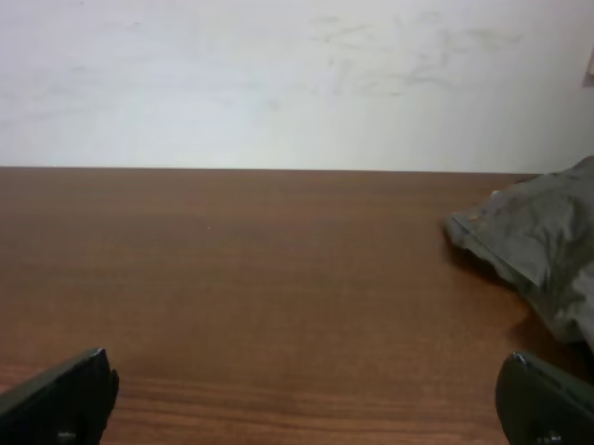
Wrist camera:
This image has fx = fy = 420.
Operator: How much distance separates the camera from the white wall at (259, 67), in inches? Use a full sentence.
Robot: The depth of the white wall at (259, 67) is 22.5 in.
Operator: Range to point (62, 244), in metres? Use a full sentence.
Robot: In camera coordinates, point (62, 244) has a depth of 0.465 m.
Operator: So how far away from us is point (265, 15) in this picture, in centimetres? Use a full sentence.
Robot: From the lens, point (265, 15) is about 54.0 cm away.
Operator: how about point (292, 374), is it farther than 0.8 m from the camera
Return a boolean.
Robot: False
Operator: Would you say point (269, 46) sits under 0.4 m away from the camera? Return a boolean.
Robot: False
